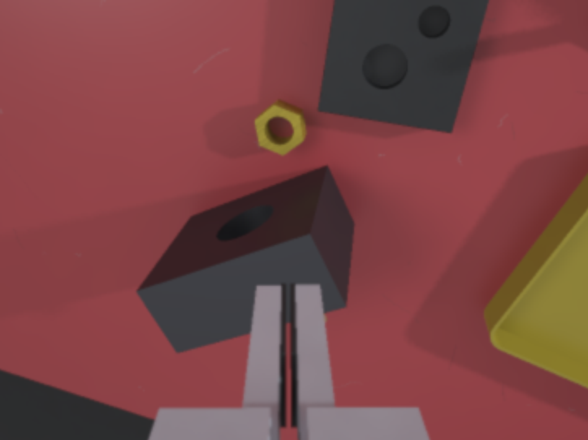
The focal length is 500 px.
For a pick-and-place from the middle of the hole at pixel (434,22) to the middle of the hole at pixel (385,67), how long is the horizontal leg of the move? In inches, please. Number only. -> 1.2
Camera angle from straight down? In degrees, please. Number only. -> 29
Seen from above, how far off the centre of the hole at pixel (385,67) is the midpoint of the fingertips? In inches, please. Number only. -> 1.1
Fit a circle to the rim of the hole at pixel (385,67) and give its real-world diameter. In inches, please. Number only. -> 0.9
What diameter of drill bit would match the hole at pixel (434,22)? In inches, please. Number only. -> 0.6
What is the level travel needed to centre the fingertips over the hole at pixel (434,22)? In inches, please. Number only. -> 2.3
